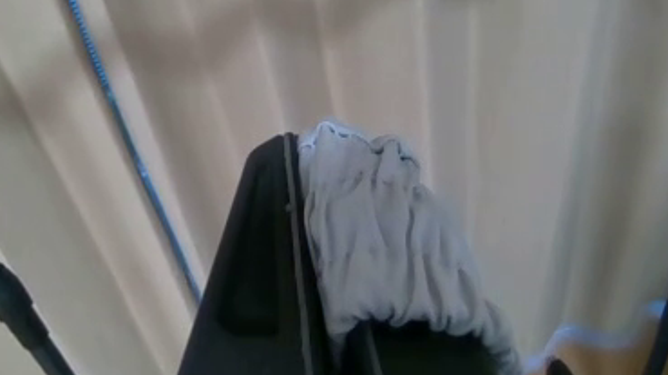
Operator: What's farther from the viewpoint: pixel (596,361) or pixel (531,44)?
Robot: Farther: pixel (596,361)
Operator: If you measured from the camera, how much farther would pixel (504,279) be than pixel (102,259) in mm?
Robot: Around 224 millimetres, I think.
Operator: Compute the norm of the vector from pixel (47,296) to pixel (596,361). Use mm.
Robot: roughly 1065 millimetres
Operator: Pixel (127,312) or pixel (47,296): which one is nearer the camera?
Robot: That's pixel (47,296).
Operator: What's the z-distance of pixel (140,321) from the camera in mm?
Robot: That's 1017 millimetres.
Operator: Find the real distance, not the image one, between pixel (127,312) and pixel (504,279). Use mm.
Robot: The distance is about 677 millimetres.
